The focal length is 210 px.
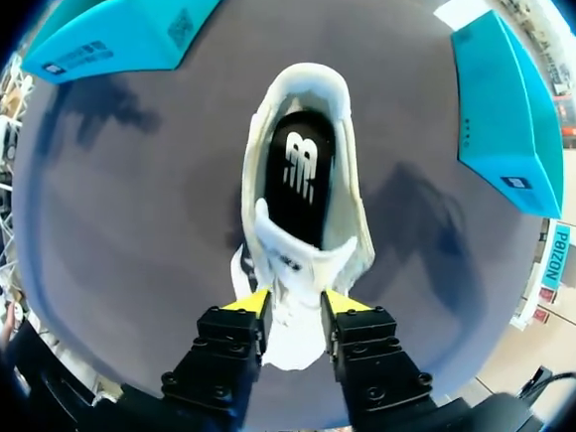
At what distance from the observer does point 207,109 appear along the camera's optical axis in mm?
197

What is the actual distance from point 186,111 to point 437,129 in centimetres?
32.8

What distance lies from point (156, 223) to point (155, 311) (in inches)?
4.92

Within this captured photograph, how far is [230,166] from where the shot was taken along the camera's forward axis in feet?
0.68

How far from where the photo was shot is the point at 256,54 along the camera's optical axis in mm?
191

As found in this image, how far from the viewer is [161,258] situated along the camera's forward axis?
0.21 m

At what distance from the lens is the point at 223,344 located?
0.238 feet

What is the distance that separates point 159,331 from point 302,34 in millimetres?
447

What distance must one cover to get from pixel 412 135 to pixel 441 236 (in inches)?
5.99

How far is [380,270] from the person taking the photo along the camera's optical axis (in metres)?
0.24

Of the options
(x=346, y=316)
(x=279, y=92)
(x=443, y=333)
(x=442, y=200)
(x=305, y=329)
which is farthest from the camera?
(x=443, y=333)

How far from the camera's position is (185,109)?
19.4 centimetres

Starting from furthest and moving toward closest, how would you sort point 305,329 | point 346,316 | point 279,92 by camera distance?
1. point 305,329
2. point 279,92
3. point 346,316

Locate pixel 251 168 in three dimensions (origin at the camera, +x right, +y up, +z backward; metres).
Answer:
(-0.024, 0.031, -0.131)

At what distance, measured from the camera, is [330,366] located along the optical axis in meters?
0.26

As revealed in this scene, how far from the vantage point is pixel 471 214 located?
24.8cm

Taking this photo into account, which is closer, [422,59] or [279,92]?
[279,92]

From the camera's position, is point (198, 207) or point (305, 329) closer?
point (305, 329)

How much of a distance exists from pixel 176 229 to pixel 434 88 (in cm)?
40.3

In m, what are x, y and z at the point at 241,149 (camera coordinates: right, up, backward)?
(-0.049, 0.069, -0.207)

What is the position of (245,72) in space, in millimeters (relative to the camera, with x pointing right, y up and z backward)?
(-50, 162, -194)

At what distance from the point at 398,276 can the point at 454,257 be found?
12.0 centimetres
